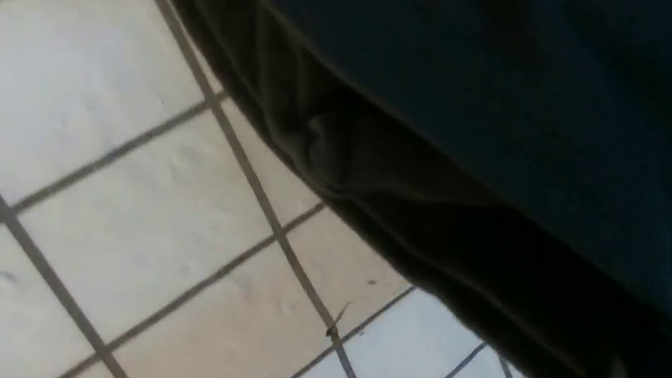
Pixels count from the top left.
the point at (171, 5) distance from lens - 15.9 cm.
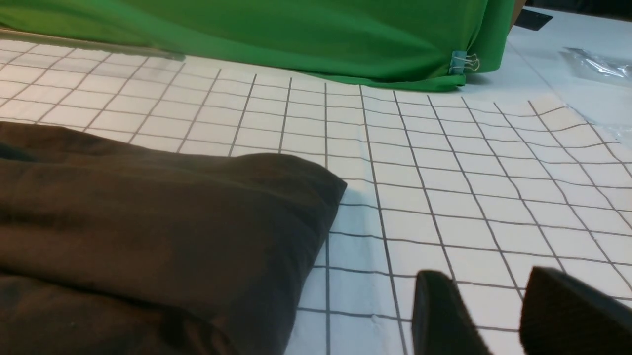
the point at (100, 56) distance from lens - 62.2 cm.
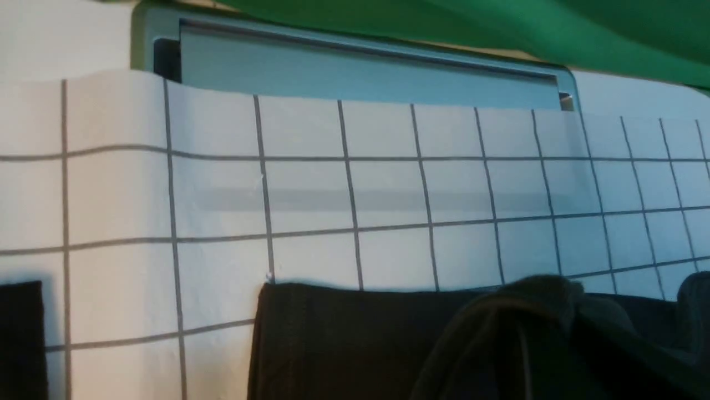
the point at (525, 21) distance from lens - 29.6 cm.
